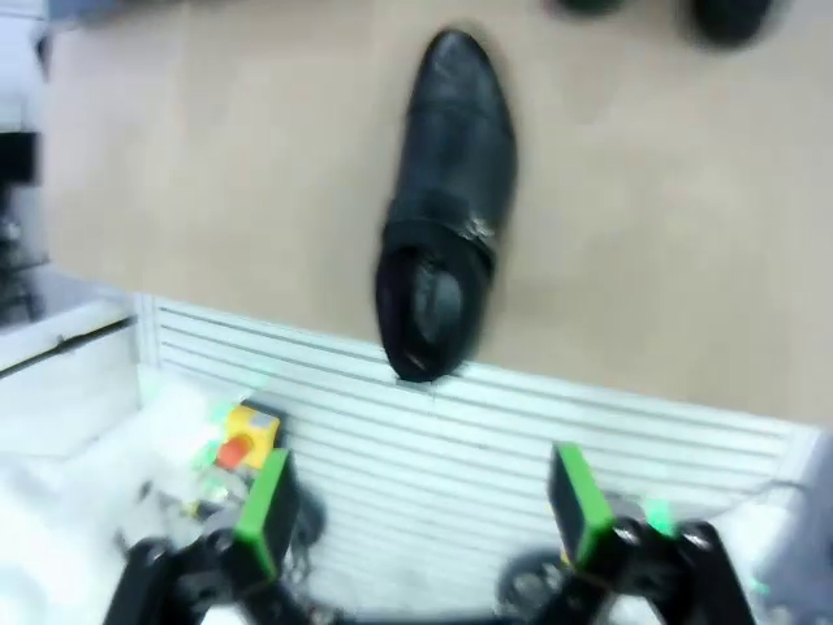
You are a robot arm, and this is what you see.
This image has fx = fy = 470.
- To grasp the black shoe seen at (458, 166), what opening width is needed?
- about 8.0 centimeters
